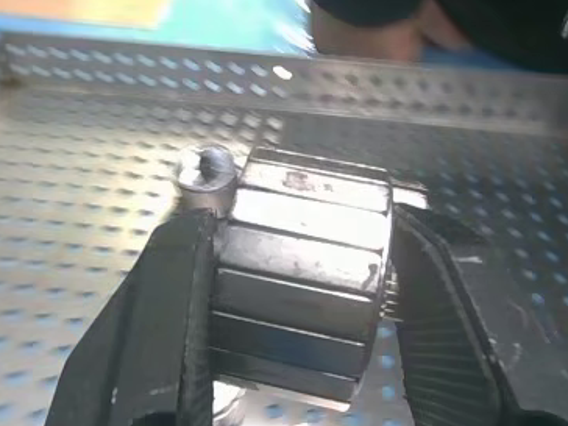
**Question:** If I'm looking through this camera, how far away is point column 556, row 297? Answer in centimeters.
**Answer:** 29.4 cm

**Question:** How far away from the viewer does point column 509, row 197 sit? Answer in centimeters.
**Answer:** 34.5 cm

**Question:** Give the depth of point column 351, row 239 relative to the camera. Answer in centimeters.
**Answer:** 9.1 cm

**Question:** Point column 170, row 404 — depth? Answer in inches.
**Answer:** 2.4 in

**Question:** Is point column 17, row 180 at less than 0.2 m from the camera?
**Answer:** No

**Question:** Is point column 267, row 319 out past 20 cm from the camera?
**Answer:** No

